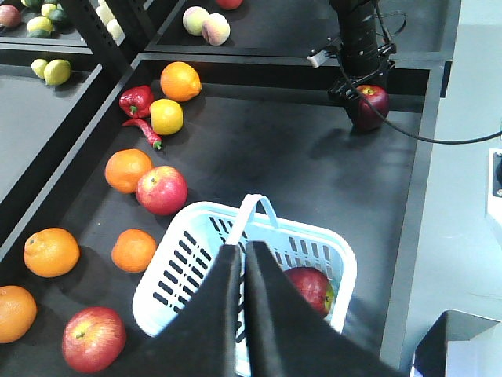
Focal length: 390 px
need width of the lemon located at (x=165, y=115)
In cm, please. 7.1 cm.
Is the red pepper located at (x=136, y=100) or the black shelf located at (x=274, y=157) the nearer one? The black shelf.
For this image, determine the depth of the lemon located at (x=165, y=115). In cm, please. 86.4 cm.
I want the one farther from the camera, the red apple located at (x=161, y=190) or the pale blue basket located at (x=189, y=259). The red apple.
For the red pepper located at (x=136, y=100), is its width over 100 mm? No.
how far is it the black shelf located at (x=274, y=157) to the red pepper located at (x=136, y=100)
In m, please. 0.380 m.
